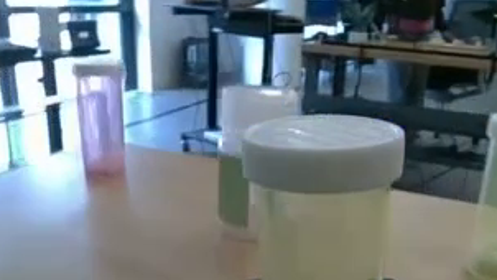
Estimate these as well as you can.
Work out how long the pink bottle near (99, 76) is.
5.9 cm or so.

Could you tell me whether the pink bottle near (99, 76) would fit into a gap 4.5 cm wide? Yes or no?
yes

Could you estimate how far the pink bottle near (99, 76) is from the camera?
About 27.8 cm.

